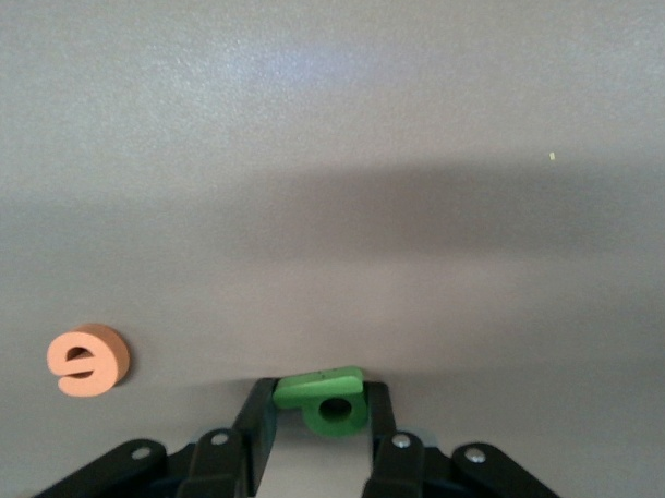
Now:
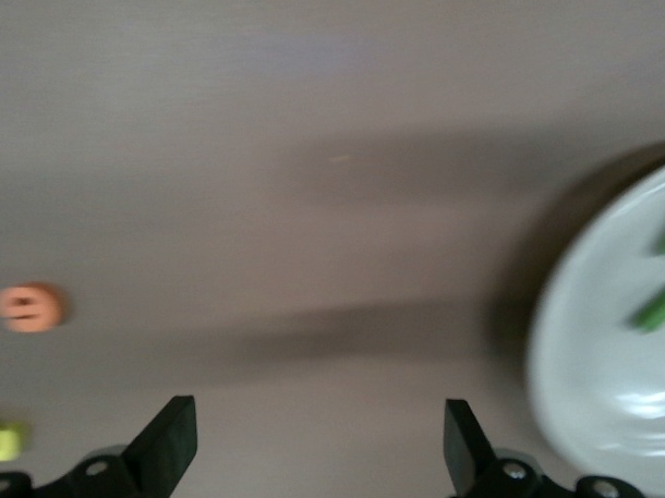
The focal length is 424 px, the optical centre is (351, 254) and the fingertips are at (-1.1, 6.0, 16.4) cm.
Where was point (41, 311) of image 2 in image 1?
[100, 365]
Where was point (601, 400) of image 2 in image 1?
out of view
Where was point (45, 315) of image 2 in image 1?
[104, 371]
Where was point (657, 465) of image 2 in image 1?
out of view
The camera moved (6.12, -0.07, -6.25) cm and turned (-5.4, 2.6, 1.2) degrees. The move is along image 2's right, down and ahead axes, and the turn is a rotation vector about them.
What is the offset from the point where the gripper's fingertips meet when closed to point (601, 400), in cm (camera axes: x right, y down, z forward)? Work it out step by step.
Match in image 1: out of view, so can't triangulate
Depth by eye ≈ 23.4 cm
Right of the camera ≈ 14.0 cm
Down from the camera ≈ 8.2 cm
Offset = (right, down, depth) - fingertips = (14.0, 8.2, 23.4) - (-1.1, 6.0, 16.4) = (15.1, 2.2, 7.0) cm
Between the fingers? no
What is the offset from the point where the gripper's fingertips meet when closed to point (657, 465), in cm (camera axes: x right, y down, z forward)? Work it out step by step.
Match in image 1: out of view, so can't triangulate
Depth by eye ≈ 24.0 cm
Right of the camera ≈ 17.6 cm
Down from the camera ≈ 12.1 cm
Offset = (right, down, depth) - fingertips = (17.6, 12.1, 24.0) - (-1.1, 6.0, 16.4) = (18.7, 6.1, 7.6) cm
Between the fingers? no
